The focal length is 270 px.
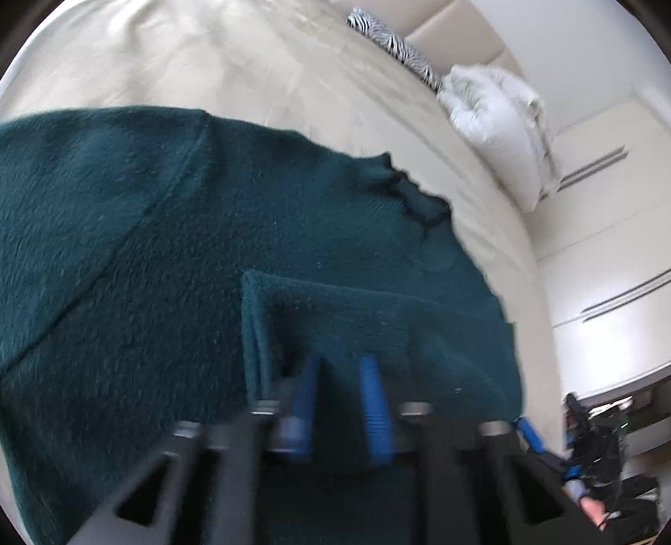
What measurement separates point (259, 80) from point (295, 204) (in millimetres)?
165

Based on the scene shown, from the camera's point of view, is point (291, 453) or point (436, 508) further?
point (291, 453)

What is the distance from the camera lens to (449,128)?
2.543ft

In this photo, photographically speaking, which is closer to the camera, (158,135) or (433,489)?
(433,489)

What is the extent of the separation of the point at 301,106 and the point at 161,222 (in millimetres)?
197

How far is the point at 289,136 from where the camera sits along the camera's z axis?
0.566 feet

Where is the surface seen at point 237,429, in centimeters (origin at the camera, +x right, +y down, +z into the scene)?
(-2.8, 4.4, 6.4)

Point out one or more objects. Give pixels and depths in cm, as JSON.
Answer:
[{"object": "sweater", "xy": [166, 249], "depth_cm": 10.1}]

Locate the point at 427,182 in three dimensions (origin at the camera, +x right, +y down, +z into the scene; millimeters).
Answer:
(131, -130, 357)

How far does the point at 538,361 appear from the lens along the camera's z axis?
463 mm

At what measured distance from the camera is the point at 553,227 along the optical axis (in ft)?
4.935

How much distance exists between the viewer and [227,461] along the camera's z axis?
1.98 inches

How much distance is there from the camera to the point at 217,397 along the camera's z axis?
0.304 feet

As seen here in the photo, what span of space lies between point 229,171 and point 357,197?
9.7cm

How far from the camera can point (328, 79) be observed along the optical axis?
1.024 ft

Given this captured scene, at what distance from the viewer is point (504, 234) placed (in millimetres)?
604

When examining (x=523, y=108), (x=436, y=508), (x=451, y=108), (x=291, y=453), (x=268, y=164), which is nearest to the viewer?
(x=436, y=508)

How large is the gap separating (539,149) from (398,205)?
3.705ft
